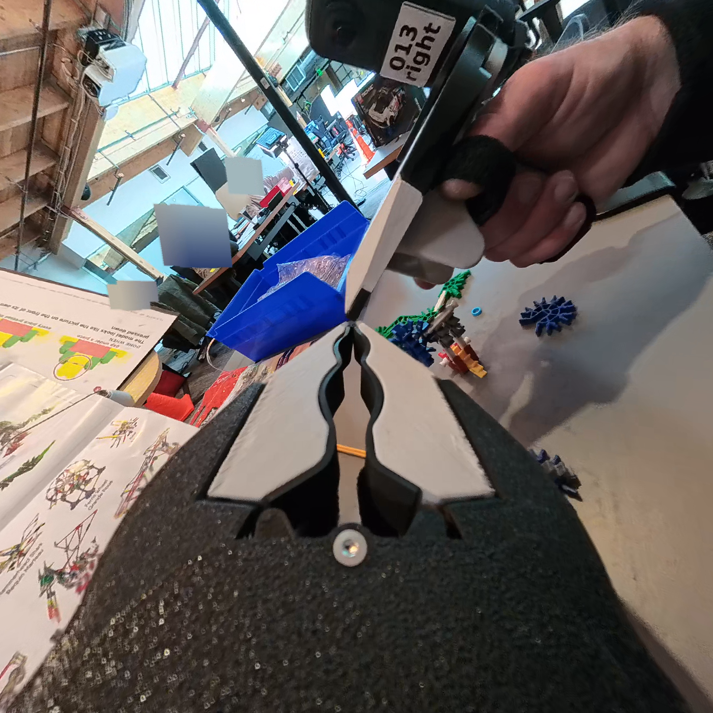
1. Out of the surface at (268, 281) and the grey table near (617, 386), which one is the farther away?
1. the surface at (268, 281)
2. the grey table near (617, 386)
1.
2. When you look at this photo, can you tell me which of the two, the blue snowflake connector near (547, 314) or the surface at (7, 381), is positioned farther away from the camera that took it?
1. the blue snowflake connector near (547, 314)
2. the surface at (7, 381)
2.
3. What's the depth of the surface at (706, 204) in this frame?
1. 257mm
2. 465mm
1.
